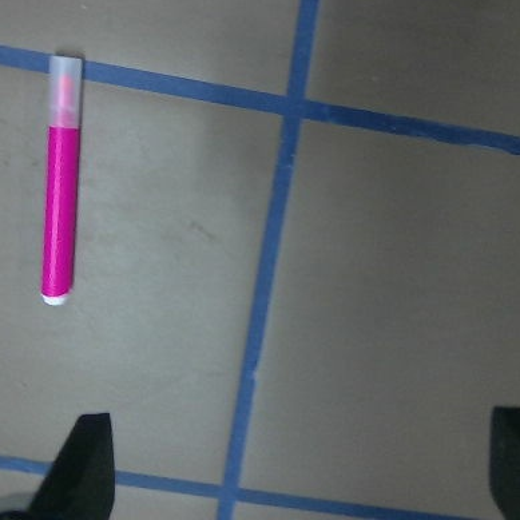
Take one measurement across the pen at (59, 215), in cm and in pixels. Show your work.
Actual size ~ 13.7 cm
Edge pixels: (56, 305), (66, 58)
Size in pixels = sqrt((66 - 56)**2 + (305 - 58)**2) = 247 px
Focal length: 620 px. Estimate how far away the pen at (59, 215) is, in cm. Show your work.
Depth = focal length * actual size / size in pixels = 620 * 13.7 / 247 = 34.4 cm
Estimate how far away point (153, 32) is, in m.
0.320
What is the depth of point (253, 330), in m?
0.362
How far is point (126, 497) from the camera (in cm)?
38.6
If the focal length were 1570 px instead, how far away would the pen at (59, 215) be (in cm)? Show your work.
Depth = focal length * actual size / size in pixels = 1570 * 13.7 / 247 = 87.1 cm
